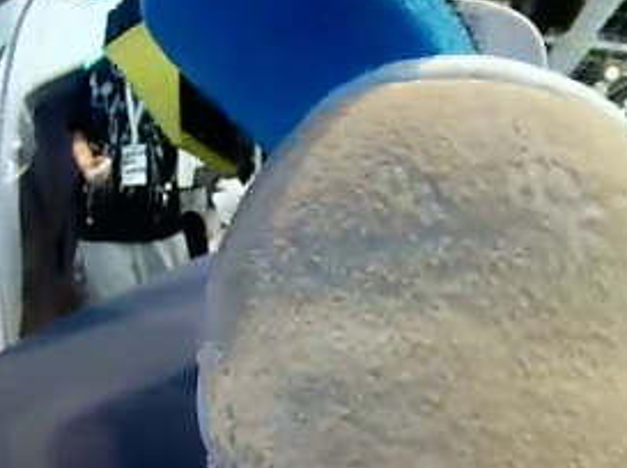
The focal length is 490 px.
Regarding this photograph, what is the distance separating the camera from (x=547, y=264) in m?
0.048

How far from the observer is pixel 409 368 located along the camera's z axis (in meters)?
0.049

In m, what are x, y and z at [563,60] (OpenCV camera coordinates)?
(3.585, -2.865, 6.438)

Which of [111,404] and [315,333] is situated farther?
[111,404]

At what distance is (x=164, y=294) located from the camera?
50.5 centimetres

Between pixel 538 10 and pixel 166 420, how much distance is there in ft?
24.123

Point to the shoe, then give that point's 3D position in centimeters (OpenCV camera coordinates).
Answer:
(453, 322), at (1.5, 0.9, 5.0)

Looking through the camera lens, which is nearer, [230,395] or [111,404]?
[230,395]

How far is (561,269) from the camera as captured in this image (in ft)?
0.158

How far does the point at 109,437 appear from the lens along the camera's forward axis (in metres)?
0.211

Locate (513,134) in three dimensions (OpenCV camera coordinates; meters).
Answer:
(0.022, -0.012, 0.053)

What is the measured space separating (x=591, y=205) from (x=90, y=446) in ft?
0.769

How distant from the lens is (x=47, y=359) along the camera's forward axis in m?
0.332

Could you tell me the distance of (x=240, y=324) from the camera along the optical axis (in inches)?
2.38

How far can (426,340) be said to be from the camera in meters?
0.050

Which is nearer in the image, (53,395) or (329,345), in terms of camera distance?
(329,345)

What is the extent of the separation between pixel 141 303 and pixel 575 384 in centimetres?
47.7

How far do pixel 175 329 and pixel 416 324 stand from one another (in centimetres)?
35.3
